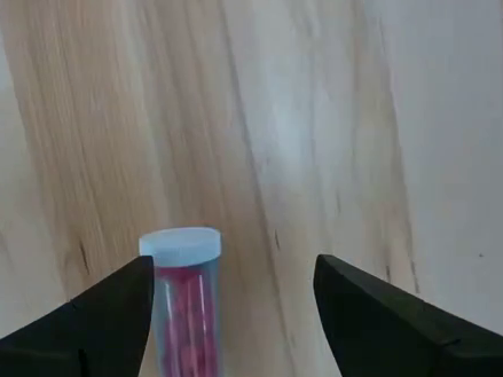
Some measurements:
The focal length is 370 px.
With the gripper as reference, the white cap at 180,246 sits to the left.
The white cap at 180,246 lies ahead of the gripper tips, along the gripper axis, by 0.6 centimeters.
